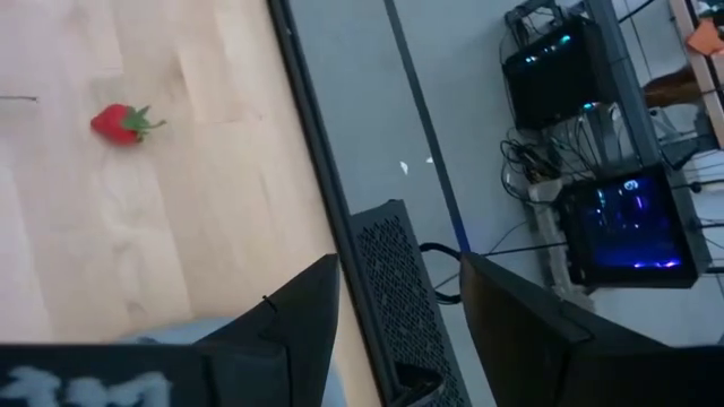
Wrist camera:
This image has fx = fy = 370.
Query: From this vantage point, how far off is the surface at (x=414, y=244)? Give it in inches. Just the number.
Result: 34
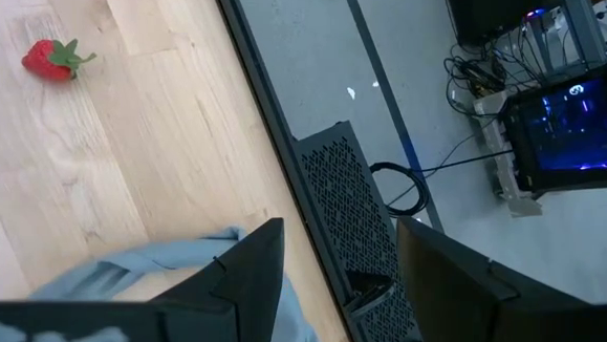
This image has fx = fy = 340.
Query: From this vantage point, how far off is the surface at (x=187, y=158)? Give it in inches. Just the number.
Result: 14
